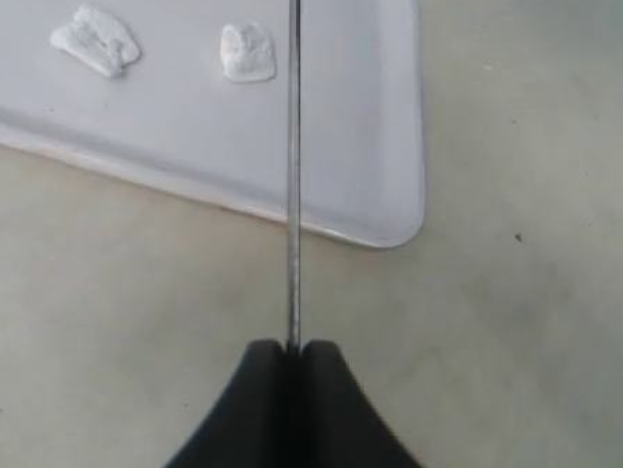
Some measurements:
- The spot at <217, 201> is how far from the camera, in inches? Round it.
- Roughly 10 inches.
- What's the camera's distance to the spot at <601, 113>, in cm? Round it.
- I'd say 45 centimeters.
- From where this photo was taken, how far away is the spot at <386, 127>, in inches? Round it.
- It's 13 inches away.
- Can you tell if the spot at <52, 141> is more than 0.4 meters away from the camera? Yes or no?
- No.
